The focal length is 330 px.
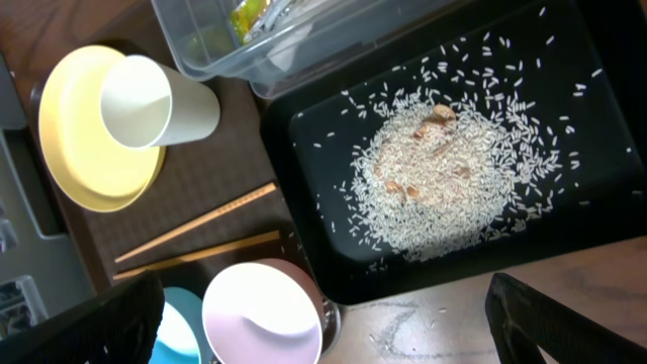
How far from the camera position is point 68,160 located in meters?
0.398

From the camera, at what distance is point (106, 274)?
1.349ft

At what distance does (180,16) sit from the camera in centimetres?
24.3

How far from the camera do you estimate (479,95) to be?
26.3 cm

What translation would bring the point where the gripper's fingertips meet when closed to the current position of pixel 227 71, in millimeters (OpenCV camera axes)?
(-64, -111, 133)

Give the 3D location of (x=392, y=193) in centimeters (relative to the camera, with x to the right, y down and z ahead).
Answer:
(6.4, 1.2, 29.2)

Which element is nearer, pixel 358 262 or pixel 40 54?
pixel 358 262

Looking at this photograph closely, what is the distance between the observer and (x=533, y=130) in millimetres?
254

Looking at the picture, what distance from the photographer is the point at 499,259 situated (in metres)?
0.255

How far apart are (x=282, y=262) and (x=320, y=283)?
4.3cm

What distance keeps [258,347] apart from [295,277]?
0.105 metres

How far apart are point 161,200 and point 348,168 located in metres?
0.222

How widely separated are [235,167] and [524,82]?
10.57 inches

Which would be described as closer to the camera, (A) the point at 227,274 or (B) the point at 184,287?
(A) the point at 227,274

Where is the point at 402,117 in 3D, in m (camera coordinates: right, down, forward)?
(0.071, -0.054, 0.282)

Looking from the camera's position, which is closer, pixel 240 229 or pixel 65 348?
pixel 65 348

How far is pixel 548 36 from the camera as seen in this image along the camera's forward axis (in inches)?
9.63

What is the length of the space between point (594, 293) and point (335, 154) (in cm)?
23.7

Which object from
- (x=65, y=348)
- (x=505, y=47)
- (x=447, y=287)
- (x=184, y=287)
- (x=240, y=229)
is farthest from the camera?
(x=184, y=287)

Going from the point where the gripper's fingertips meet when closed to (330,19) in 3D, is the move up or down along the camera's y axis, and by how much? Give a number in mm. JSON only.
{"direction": "up", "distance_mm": 140}

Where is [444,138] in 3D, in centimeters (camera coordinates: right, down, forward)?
(10.3, -3.5, 27.3)

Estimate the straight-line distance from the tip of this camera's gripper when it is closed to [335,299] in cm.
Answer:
20.1

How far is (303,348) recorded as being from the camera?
0.322m

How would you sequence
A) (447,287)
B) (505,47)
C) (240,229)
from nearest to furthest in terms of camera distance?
(505,47) → (447,287) → (240,229)

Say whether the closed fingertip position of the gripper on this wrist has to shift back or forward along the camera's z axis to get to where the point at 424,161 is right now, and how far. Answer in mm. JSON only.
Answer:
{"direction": "forward", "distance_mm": 185}

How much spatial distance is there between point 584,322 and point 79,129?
486 millimetres

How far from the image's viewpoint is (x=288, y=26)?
0.205m
